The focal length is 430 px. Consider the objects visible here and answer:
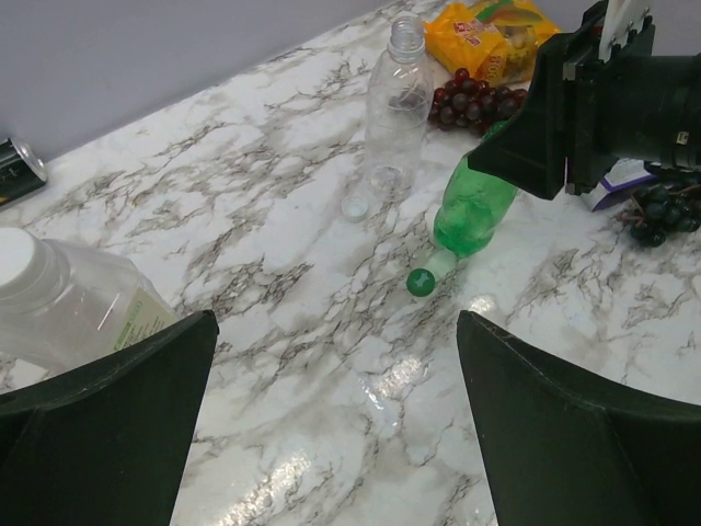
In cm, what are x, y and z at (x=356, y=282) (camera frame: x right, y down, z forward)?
(0.3, 1.5, 47.3)

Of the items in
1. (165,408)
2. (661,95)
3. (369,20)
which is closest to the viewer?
(165,408)

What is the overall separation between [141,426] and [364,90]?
0.596 m

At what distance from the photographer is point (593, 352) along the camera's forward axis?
17.34 inches

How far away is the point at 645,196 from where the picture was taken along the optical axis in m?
0.481

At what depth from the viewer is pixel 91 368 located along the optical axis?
9.4 centimetres

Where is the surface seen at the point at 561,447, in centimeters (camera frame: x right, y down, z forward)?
(3.8, 3.2, 7.7)

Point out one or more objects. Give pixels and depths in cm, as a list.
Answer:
- white cap (14, 258): 22.3 cm

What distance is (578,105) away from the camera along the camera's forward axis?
241 mm

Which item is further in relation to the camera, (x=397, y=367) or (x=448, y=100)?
(x=448, y=100)

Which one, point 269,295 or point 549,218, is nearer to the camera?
point 269,295

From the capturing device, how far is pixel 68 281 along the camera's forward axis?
0.249 m

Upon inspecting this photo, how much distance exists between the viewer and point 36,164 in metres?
0.503

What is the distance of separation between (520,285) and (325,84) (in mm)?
391

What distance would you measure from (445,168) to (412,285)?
18.0 centimetres

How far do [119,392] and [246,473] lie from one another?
33.6cm

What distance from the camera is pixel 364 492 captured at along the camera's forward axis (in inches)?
14.86

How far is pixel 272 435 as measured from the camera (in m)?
0.398
